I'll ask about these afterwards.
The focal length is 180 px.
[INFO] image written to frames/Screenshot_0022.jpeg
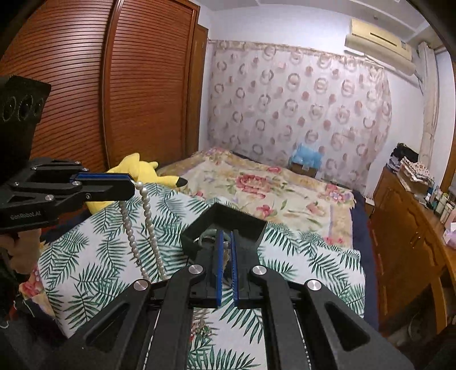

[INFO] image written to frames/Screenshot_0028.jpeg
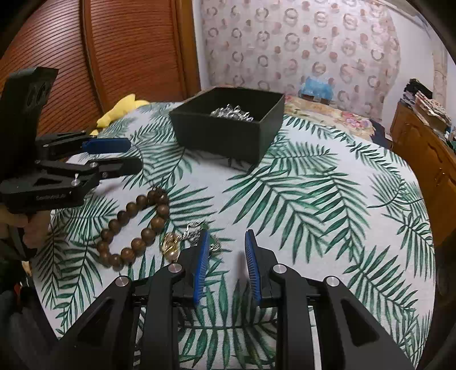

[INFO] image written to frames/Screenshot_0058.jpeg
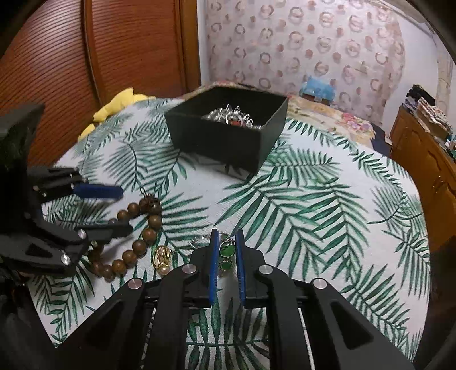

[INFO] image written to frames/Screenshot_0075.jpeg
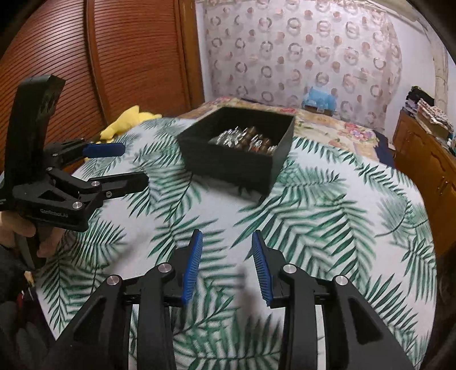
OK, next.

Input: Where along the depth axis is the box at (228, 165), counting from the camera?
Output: 0.2 m
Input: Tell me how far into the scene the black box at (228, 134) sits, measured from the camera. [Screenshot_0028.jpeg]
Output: 0.2 m
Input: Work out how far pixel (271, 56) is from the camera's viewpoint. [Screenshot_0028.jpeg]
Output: 1.5 m
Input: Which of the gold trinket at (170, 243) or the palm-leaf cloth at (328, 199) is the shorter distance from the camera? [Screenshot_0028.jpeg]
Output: the gold trinket
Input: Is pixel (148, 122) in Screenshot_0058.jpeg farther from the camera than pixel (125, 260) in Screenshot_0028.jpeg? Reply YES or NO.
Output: YES
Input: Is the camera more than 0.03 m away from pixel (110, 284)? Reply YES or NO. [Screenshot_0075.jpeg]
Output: YES
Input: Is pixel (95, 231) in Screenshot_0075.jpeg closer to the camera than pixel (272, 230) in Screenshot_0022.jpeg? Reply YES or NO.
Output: YES
